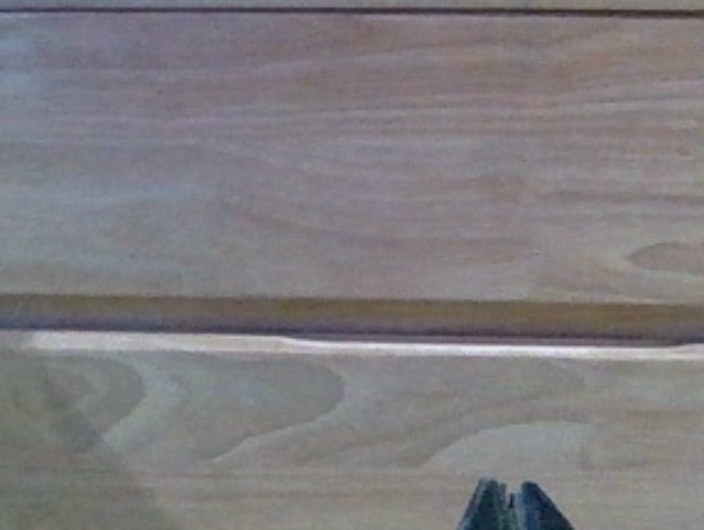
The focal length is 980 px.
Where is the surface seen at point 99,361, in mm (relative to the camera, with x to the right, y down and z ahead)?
(-123, 48, 488)

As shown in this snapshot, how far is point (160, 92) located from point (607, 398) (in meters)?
0.249

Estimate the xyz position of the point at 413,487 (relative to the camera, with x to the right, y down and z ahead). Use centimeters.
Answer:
(3.2, 11.7, 50.8)

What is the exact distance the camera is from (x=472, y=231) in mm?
424

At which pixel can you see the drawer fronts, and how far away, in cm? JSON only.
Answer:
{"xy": [472, 150], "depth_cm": 40.4}

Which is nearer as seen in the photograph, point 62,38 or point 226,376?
point 62,38

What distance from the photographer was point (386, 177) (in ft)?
1.363

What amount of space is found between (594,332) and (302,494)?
7.08 inches

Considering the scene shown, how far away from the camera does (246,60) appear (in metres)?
0.395

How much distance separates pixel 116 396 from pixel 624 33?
0.300 metres

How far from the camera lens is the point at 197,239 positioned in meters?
0.443

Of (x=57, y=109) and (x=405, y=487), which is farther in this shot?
(x=405, y=487)

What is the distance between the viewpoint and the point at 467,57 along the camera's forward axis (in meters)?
0.384

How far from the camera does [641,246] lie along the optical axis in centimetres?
41.9

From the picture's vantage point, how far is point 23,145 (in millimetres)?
428

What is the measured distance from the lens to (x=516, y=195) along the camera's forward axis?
413 millimetres

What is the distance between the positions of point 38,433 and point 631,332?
30.8 cm

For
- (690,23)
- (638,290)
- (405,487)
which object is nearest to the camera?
(690,23)
